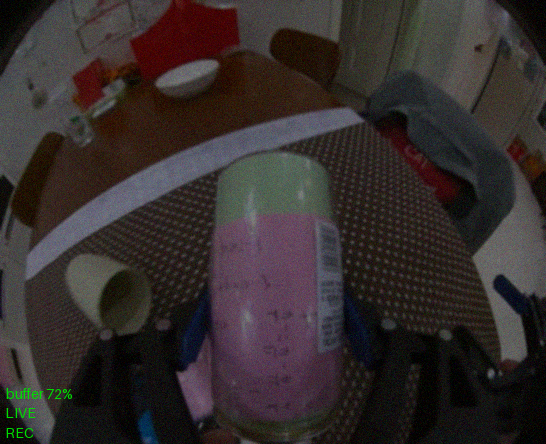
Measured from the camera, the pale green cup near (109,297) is 18.8 centimetres away.
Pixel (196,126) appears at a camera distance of 34.4 centimetres.
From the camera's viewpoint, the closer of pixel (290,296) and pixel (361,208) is pixel (290,296).
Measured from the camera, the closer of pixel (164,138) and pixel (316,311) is pixel (316,311).
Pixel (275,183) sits 9.0 centimetres from the camera.
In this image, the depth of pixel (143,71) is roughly 51.3 centimetres.
